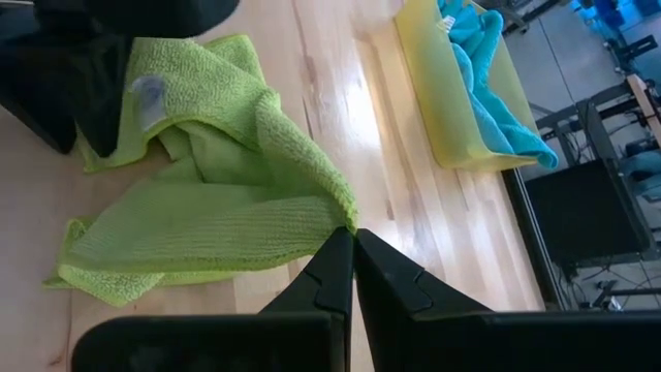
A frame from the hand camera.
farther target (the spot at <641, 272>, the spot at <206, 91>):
the spot at <641, 272>
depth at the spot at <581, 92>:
368 centimetres
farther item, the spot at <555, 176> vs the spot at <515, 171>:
the spot at <555, 176>
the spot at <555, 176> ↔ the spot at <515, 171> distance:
214 centimetres
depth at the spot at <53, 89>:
16 centimetres
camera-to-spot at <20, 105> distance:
15 centimetres
